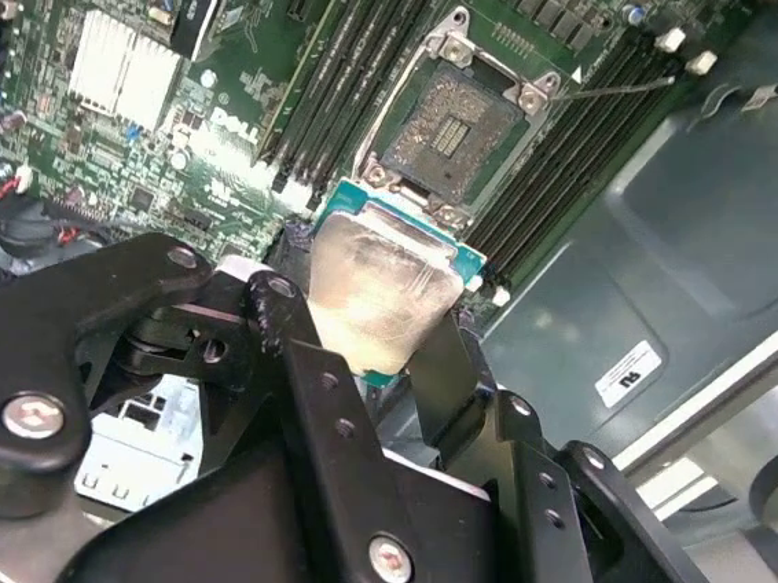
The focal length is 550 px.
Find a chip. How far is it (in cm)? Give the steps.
Pixel: (462, 120)
Opposite edges: (421, 185), (483, 86)
Size in pixels = sqrt((483 - 421)^2 + (185 - 86)^2) = 117 px
Real size: about 5.7 cm
Depth = focal length * real size / size in pixels = 550 * 5.7 / 117 = 26.8 cm
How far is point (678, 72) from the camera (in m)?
0.258
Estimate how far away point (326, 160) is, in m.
0.291
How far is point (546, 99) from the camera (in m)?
0.269
